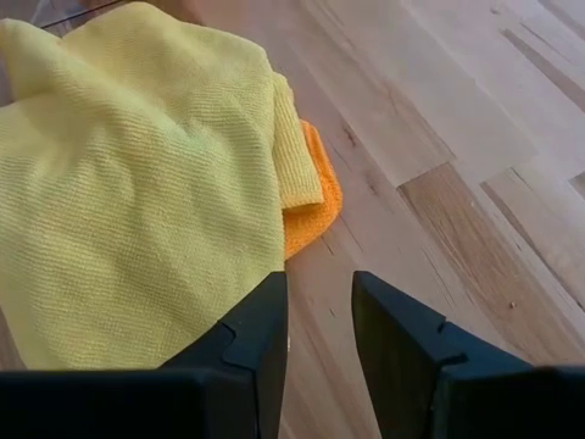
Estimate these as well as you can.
* **distance from the spot at pixel (567,267) to the spot at pixel (534,346) (millimetres):** 49
* **the spot at pixel (404,64)–the spot at pixel (471,100) distance (millimetres):** 51
* **the spot at pixel (567,267) camera depth (millimetres):** 210
* **more distant: the spot at pixel (151,203) or the spot at pixel (471,100):** spot at pixel (471,100)
* **depth excess of the spot at pixel (404,64) over the spot at pixel (324,176) (millimetres):** 61
* **spatial distance the spot at pixel (151,203) to the spot at pixel (324,176) (millimetres):** 88
* **sensor-to-spot at pixel (273,257) distance (millimetres):** 181
